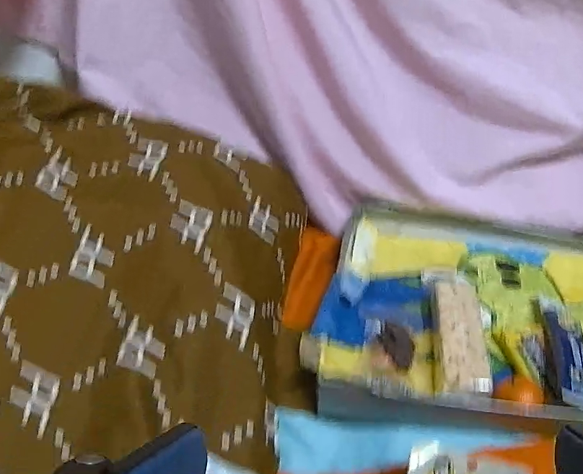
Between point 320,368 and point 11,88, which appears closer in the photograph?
point 320,368

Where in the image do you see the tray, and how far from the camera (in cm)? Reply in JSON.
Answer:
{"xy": [532, 414], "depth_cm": 30.9}

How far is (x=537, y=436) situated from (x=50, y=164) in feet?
1.274

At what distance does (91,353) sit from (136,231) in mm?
90

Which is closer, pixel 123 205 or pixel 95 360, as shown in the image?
pixel 95 360

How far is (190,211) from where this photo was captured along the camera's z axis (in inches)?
14.84

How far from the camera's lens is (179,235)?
1.180 ft

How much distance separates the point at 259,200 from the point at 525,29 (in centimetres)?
34.2

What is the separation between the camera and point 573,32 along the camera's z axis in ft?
1.684

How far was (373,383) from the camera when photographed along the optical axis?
0.326 meters

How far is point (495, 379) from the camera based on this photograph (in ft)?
1.220

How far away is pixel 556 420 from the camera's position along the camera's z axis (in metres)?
0.309

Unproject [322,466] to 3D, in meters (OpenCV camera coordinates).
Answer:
(0.018, 0.149, 0.331)

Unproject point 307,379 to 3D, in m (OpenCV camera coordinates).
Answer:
(0.010, 0.101, 0.379)

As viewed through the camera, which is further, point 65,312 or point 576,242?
point 576,242

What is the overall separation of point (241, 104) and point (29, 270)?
0.853 ft

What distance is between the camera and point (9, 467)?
0.237m

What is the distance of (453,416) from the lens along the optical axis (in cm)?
32.4
